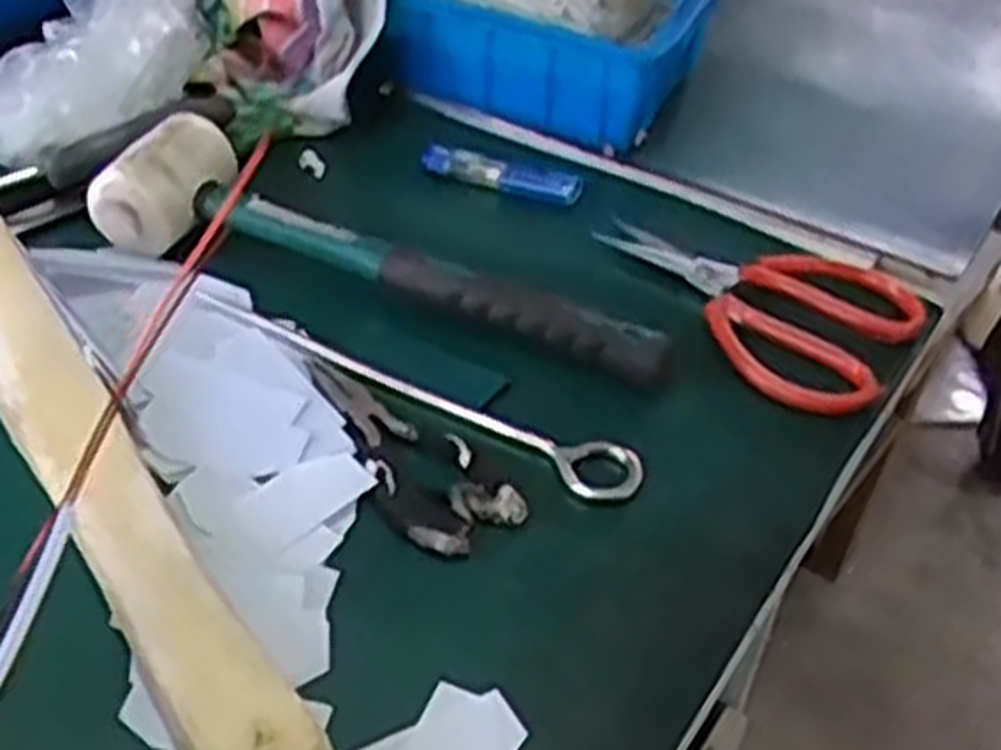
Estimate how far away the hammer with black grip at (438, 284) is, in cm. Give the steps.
Endpoints: (92, 181), (667, 336)
Physical size ≈ 28.0 cm
Size in pixels = √((667 - 92)² + (336 - 181)²) = 596 px
Focal length ≈ 1220 px
Depth = focal length × physical size / size in pixels = 1220 × 28.0 / 596 = 57.3 cm
